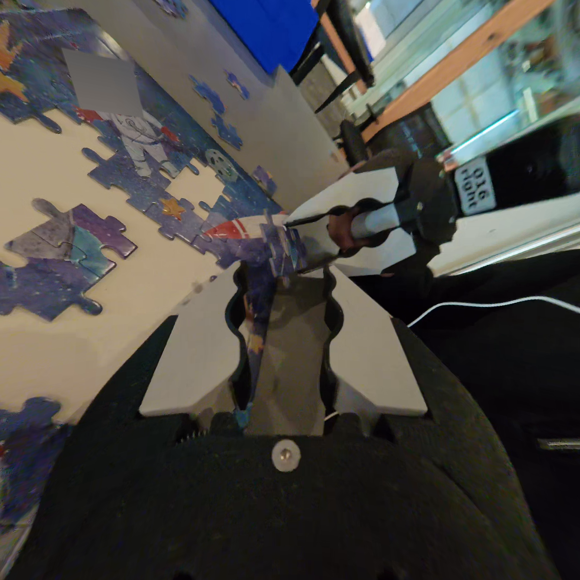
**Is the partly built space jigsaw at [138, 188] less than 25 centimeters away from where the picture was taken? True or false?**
True

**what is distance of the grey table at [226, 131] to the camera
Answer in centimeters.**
About 25.0 centimeters

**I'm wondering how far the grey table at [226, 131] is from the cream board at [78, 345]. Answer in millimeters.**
About 238 millimeters

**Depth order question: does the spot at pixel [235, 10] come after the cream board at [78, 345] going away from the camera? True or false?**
True

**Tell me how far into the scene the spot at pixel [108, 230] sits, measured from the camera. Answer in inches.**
About 5.1 inches

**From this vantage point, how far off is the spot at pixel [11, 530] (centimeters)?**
About 7.4 centimeters

